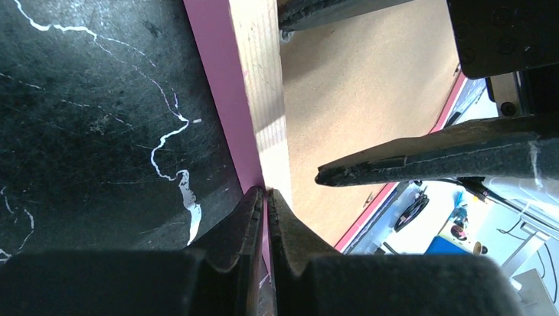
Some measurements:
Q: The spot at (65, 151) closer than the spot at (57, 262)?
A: No.
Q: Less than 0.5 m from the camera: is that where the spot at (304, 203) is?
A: Yes.
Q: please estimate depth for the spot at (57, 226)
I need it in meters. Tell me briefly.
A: It's about 0.094 m away.
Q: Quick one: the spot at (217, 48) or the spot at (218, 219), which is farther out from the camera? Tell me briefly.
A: I'd go with the spot at (218, 219).
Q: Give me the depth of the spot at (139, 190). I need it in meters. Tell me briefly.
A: The camera is 0.112 m from the spot at (139, 190).
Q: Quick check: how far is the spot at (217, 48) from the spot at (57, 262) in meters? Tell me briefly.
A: 0.072 m
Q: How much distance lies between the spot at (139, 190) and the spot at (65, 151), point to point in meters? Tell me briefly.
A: 0.032 m
